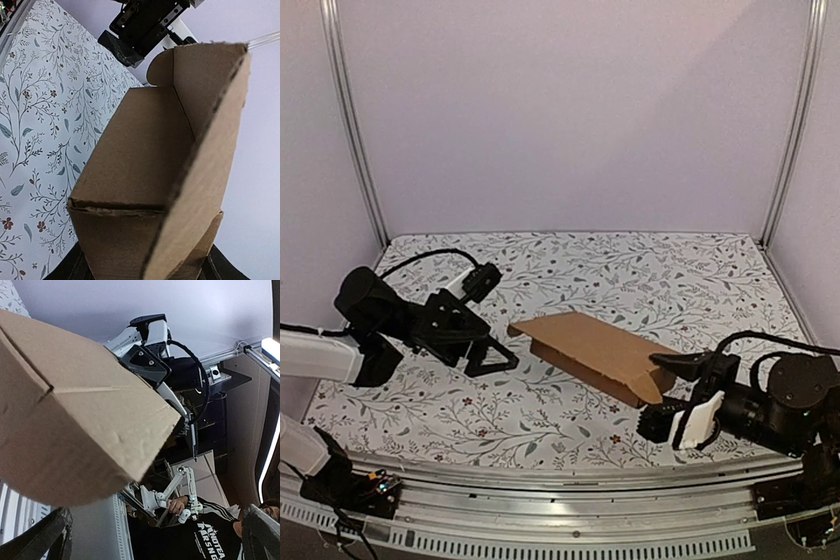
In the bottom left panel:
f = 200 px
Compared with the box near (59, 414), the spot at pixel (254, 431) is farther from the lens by 329.2 cm.
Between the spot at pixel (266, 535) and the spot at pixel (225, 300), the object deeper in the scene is the spot at pixel (225, 300).
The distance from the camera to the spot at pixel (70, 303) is 58.0 cm.
